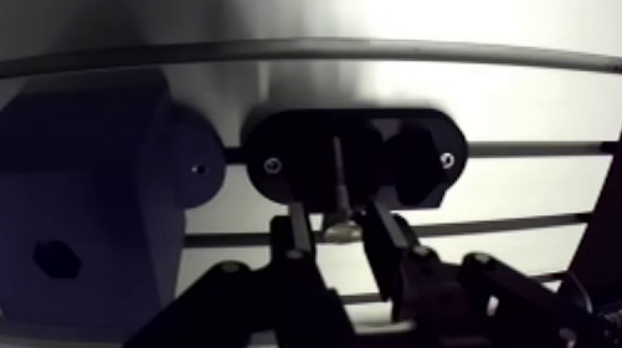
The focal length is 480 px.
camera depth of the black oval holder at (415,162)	20 cm.
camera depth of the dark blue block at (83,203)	14 cm.
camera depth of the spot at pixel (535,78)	21 cm.
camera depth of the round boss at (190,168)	21 cm.
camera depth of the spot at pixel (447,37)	20 cm.
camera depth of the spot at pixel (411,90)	21 cm.
